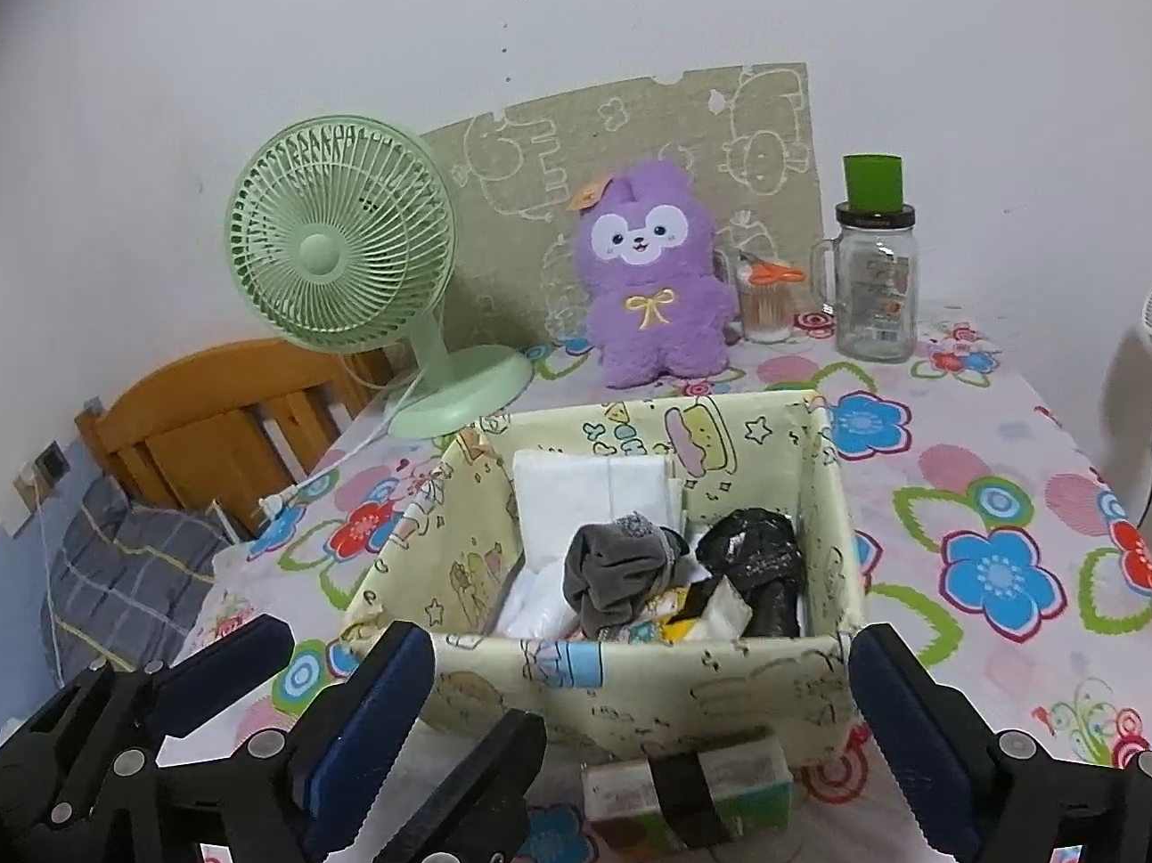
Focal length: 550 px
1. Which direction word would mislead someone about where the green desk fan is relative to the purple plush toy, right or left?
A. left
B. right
B
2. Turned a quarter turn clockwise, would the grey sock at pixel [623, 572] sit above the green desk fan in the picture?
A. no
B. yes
A
